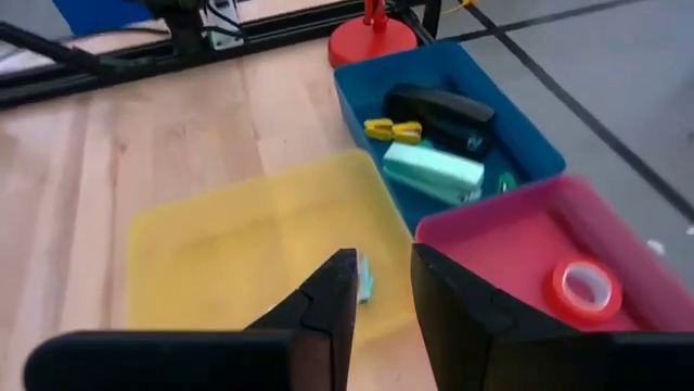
Input: Find the mint stapler. Give the pixel, then the depth in inches.
Output: (435, 172), 15.2 inches
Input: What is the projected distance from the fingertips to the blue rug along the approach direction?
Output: The camera can't see the blue rug from here.
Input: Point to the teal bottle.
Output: I can't find the teal bottle in this picture.
Input: What's the sideways correction so the jaws line up with the yellow remover @ (398, 131)?
Output: 2.1 inches to the right
Input: Tell me the gap between the fingertips and the black stapler.
Output: ~14.3 inches
